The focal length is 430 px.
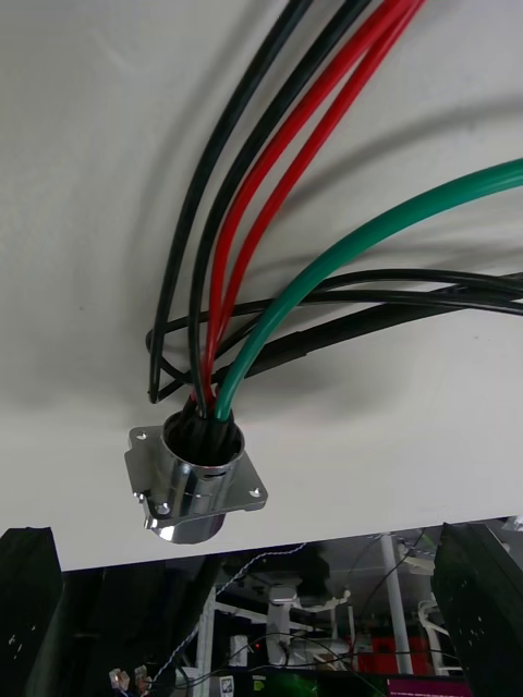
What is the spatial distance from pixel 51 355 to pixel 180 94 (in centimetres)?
6.9

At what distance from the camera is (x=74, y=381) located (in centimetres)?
11.1

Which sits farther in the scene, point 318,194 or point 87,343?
point 87,343

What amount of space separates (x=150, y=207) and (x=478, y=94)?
0.170 feet

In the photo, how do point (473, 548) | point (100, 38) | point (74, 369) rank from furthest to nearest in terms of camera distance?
1. point (74, 369)
2. point (473, 548)
3. point (100, 38)

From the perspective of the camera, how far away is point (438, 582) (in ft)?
0.32

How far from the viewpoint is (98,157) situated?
0.07 metres

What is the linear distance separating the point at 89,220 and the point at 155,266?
0.01 meters

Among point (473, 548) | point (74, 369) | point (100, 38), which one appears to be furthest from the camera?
point (74, 369)

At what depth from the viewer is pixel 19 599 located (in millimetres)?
85

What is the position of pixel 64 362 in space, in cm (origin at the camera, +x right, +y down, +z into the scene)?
(-4.7, 0.4, 10.4)

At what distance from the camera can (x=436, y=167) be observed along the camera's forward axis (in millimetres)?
66

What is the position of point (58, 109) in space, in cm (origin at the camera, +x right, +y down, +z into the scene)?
(-2.9, -3.4, 6.1)

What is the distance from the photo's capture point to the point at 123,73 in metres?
0.06

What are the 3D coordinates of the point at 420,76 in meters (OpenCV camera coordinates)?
(0.022, -0.037, 0.057)

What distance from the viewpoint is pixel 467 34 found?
54mm

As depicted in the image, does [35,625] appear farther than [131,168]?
Yes

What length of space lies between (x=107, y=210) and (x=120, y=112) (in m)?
0.02

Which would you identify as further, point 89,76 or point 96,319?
point 96,319

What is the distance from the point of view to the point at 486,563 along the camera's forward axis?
0.267 feet

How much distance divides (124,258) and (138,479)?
5.9cm

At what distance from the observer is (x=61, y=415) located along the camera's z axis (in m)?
0.12

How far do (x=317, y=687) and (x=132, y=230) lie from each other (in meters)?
1.57
